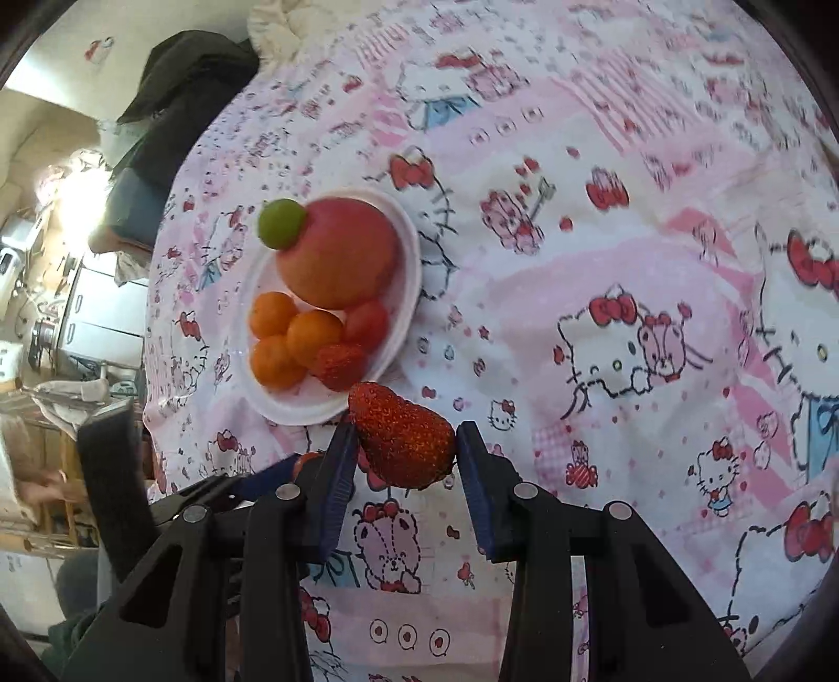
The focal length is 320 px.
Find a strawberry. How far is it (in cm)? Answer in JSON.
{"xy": [406, 441], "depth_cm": 11.6}
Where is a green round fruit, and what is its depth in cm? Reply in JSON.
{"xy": [281, 219], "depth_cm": 17.4}
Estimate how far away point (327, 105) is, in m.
0.32
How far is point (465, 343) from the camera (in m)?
0.18
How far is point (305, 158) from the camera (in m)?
0.30
